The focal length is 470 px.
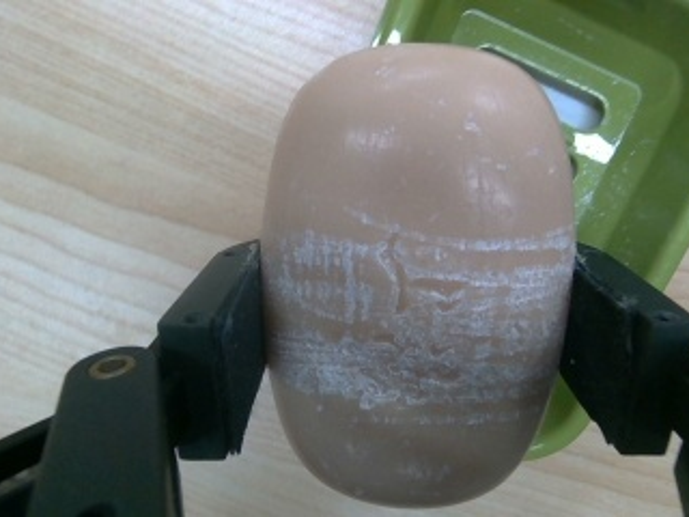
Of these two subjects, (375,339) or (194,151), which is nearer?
(375,339)

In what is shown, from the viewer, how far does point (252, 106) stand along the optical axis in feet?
0.466

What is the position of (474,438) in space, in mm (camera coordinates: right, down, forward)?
(21, 29, 75)

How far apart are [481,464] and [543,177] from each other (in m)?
0.048

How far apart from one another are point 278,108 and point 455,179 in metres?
0.095

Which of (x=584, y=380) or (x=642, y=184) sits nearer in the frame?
(x=584, y=380)

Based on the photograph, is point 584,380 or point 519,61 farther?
point 519,61

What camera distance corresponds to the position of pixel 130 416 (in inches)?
2.17

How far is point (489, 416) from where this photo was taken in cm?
7.4

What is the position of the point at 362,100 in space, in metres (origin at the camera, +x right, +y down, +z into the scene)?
(0.003, -0.021, 0.064)

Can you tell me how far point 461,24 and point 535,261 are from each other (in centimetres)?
8.6

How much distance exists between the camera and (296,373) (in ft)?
0.250

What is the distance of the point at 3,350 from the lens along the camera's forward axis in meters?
0.167

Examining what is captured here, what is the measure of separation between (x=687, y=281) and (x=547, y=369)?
0.379ft

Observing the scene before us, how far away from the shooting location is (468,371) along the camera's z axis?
70 millimetres

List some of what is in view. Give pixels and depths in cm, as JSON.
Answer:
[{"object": "green soap dish", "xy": [681, 141], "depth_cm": 11.3}]

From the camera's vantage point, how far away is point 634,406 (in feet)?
0.213

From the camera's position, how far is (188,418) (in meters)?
0.067
